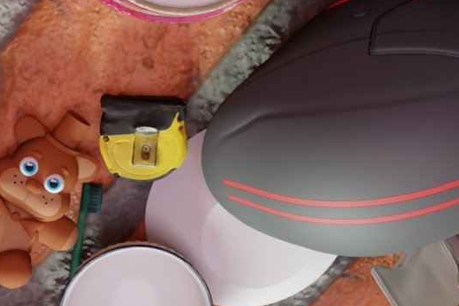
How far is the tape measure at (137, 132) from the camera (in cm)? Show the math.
Endpoints: (98, 138), (187, 138)
Physical size ≈ 6.6 cm
Size in the image = 187 − 98 = 89 px
Focal length ≈ 790 px
Depth = focal length × physical size ÷ size in the image = 790 × 6.6 ÷ 89 = 58.6 cm
